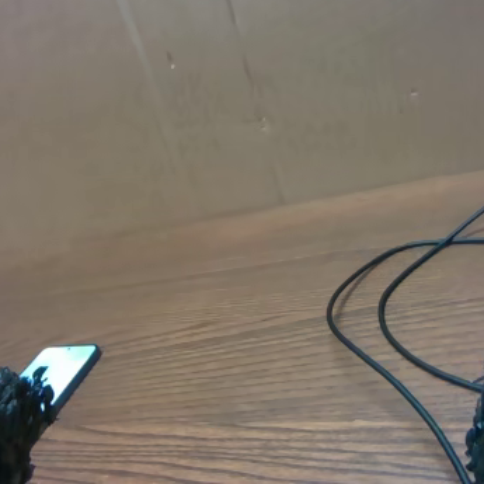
From the viewpoint of this photo, the phone at (70, 359) is 446 mm away.
I need to move sideways to line up with the phone at (70, 359), and the move is 189 mm left.
